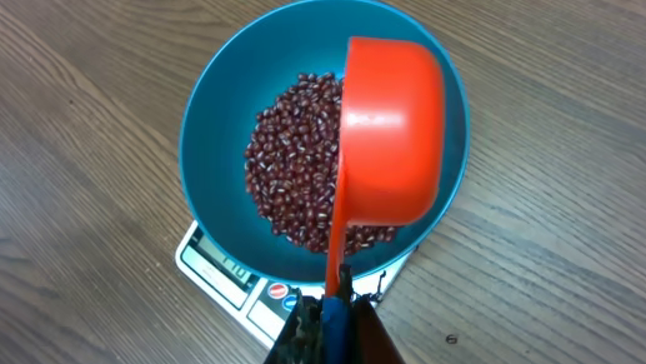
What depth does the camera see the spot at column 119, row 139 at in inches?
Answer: 15
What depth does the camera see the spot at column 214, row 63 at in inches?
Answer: 10
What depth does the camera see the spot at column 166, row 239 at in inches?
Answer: 14
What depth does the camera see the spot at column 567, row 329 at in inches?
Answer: 10
